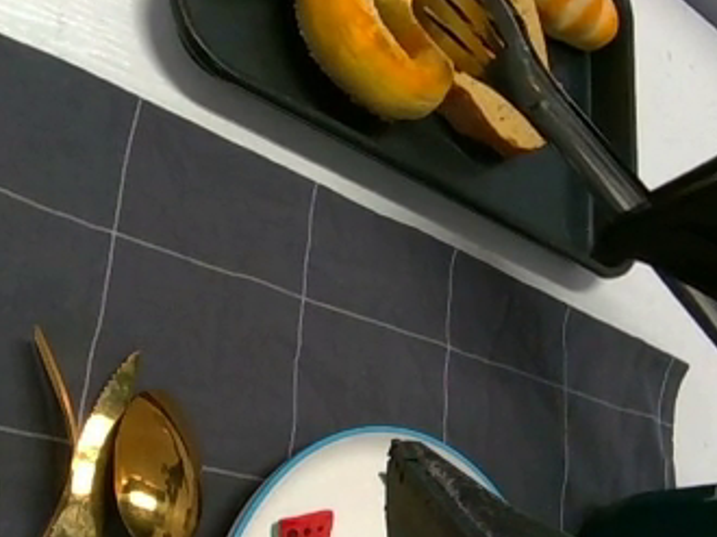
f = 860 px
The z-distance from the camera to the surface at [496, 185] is 0.53 m.
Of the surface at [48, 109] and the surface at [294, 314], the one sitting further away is the surface at [294, 314].
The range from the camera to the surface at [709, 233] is 0.41 m.
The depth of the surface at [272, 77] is 0.42 m.
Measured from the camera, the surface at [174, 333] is 0.35 m away.
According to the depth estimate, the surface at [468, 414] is 0.45 m from the camera.
